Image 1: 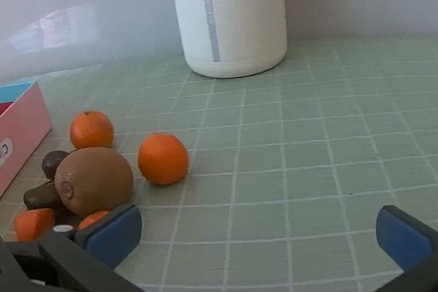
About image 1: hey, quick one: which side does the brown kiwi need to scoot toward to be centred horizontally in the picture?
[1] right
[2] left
1

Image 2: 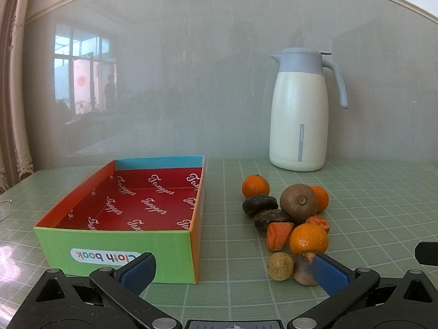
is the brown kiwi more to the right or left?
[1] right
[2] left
1

